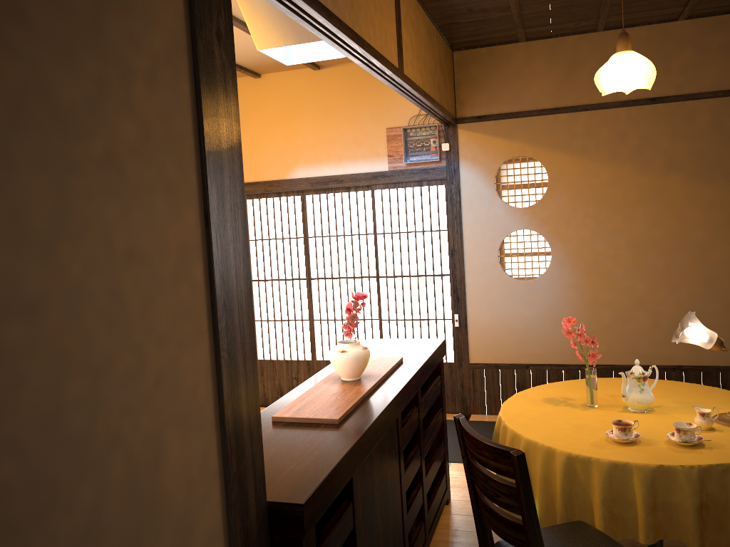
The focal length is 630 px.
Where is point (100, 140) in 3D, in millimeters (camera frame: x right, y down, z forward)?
(-484, -210, 1155)

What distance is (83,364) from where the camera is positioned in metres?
1.09

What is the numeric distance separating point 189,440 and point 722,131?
4641mm

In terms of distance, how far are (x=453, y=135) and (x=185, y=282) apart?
4.12 meters

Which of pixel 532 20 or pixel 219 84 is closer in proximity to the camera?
pixel 219 84

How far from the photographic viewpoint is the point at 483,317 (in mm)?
5270

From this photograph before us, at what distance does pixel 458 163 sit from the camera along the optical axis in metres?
5.23

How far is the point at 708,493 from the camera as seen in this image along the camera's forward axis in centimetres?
242

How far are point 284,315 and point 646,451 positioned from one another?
19.5ft

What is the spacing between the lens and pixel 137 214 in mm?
1249

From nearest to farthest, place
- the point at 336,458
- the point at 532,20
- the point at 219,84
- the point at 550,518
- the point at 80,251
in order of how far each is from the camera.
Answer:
the point at 80,251 → the point at 219,84 → the point at 336,458 → the point at 550,518 → the point at 532,20

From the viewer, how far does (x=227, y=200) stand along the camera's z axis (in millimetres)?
1558

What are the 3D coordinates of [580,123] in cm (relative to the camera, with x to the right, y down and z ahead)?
(168, -103, 494)

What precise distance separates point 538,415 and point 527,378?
2158mm

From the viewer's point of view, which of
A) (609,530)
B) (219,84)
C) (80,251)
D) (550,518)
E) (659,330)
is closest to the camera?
(80,251)

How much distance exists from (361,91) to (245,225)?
4030 mm

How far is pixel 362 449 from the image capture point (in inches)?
85.3

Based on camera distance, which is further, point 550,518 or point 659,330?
point 659,330

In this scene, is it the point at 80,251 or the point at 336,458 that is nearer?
the point at 80,251

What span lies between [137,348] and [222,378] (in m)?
0.31

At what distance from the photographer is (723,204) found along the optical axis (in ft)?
15.4

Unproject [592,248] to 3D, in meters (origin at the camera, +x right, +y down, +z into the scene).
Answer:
(1.79, -0.05, 4.98)

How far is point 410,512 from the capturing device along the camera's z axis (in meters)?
2.85
